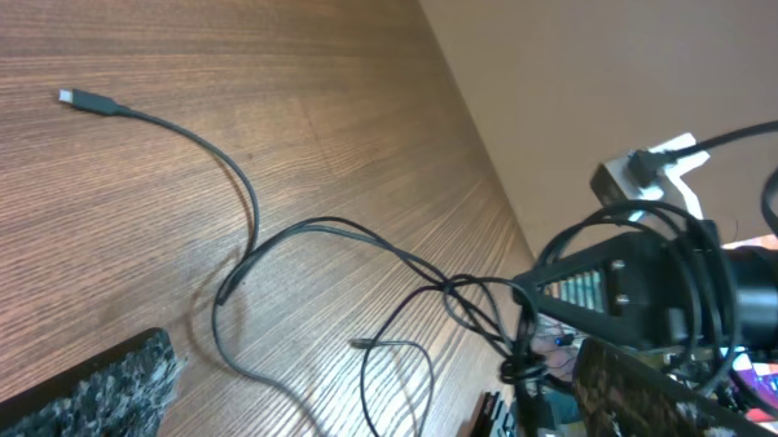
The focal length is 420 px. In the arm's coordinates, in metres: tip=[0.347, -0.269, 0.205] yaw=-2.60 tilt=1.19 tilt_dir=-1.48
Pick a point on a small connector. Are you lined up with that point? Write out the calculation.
Small connector: at (87, 101)
Going straight down, the gripper lands at: (73, 405)
Gap right in the image ≈ -0.053 m (measured in the arm's xy plane; from this camera angle, the point appears right of the landing spot)
Gap up in the image ≈ 0.177 m
Image right, in the arm's axes = (cos(yaw), sin(yaw)) = (cos(-2.60), sin(-2.60)) = (-0.857, -0.516)
Image up, in the arm's axes = (-sin(yaw), cos(yaw)) = (0.516, -0.857)
Move = gap right × image right + gap up × image up = -0.053 × (-0.857, -0.516) + 0.177 × (0.516, -0.857) = (0.137, -0.124) m
Target = tip + move = (0.347, -0.269) + (0.137, -0.124) = (0.484, -0.393) m
Length of the move = √(0.137² + (-0.124)²) = 0.185 m
Lined up (within 0.02 m)? 0.185 ≥ 0.02, so no
